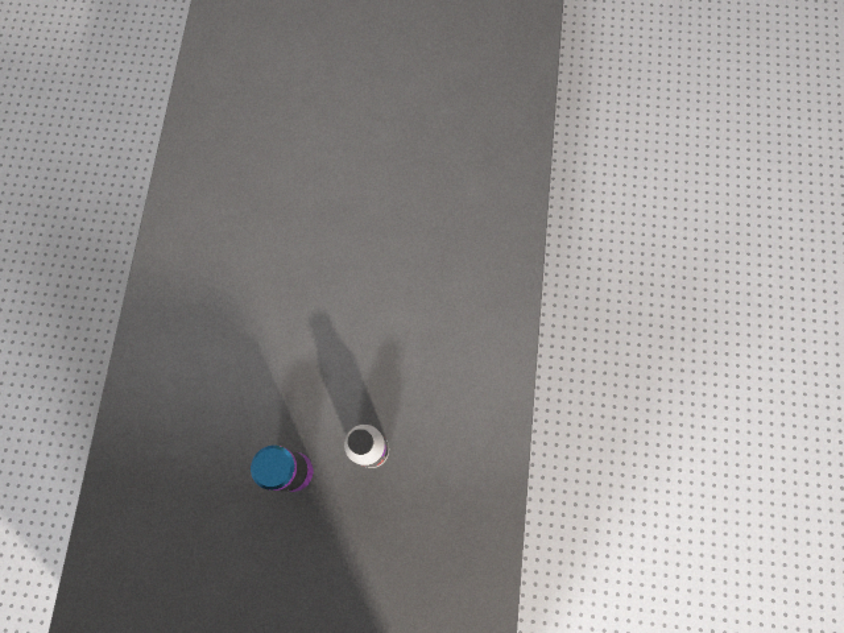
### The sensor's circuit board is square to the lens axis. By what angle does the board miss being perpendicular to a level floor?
about 75 degrees

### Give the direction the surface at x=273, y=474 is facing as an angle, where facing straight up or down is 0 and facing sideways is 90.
about 0 degrees

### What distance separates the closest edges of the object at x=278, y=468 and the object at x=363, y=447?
about 0.058m

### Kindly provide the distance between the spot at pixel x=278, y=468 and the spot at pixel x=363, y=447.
about 0.104m

